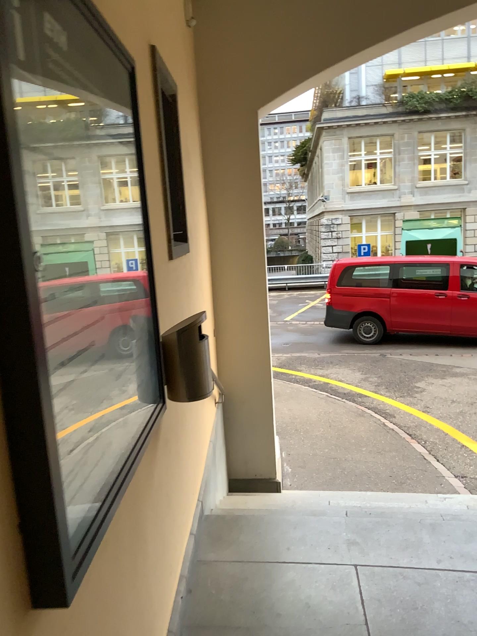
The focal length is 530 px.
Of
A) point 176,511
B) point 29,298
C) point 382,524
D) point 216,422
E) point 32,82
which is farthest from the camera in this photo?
point 216,422

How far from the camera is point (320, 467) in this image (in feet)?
15.4

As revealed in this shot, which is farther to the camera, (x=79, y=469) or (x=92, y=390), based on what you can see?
(x=92, y=390)

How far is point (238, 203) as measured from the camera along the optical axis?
4.32 meters

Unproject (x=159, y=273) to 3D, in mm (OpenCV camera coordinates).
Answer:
(-326, -157, 2189)

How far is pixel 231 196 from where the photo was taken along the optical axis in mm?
4312

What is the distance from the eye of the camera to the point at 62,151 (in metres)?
1.03

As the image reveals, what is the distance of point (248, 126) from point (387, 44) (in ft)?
3.90

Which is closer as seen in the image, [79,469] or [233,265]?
[79,469]

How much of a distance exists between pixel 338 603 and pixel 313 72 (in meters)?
3.62

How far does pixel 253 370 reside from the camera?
4586 mm

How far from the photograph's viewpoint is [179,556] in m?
2.15

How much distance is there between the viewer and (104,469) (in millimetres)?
1174

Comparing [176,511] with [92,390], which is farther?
[176,511]

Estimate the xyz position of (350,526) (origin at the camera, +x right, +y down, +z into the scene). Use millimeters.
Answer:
(547, 1044, 2549)

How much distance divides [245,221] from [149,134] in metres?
2.35

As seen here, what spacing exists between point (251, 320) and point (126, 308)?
3.03 metres

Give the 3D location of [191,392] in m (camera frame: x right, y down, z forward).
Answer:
(-0.18, 0.32, 2.04)

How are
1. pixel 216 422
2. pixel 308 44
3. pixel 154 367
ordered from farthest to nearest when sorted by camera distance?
1. pixel 308 44
2. pixel 216 422
3. pixel 154 367

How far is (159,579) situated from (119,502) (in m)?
0.59

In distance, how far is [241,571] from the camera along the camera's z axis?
2.27m

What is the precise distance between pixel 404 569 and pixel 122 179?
1.94 meters

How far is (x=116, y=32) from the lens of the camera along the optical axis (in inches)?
68.1
